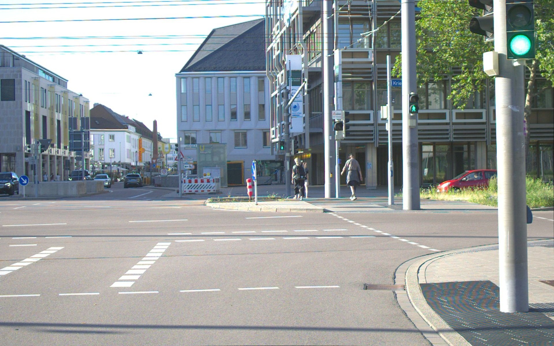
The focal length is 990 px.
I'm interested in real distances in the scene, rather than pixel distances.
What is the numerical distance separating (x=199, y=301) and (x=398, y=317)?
2.33 meters

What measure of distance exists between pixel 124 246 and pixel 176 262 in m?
3.11

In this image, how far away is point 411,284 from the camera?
1238 cm

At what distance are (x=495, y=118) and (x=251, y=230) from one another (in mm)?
45972

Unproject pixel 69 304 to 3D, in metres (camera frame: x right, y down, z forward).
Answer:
(-2.21, 1.43, 10.59)

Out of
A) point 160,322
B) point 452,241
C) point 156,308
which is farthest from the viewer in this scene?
point 452,241

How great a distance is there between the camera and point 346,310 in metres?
10.3

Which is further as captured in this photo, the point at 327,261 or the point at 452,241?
the point at 452,241

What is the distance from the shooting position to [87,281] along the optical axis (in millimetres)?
12593

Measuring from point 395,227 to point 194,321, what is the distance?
43.6ft

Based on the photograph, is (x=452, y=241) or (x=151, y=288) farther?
(x=452, y=241)

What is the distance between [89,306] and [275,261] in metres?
5.10

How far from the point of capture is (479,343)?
27.2 ft

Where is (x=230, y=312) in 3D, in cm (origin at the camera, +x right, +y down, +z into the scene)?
(-46, 145, 1008)

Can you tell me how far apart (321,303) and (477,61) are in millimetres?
51890

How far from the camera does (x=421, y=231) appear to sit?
21312 millimetres

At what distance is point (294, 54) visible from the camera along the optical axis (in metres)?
75.3

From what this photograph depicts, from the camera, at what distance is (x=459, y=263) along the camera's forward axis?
1459cm

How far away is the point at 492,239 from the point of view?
1969 centimetres

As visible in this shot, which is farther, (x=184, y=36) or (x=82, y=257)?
(x=184, y=36)

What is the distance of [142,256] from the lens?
16.2 meters

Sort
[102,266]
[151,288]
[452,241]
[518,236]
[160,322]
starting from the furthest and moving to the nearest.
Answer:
[518,236] > [452,241] > [102,266] > [151,288] > [160,322]

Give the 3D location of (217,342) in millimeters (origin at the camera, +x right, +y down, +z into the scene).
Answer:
(-491, 1461, 8418)
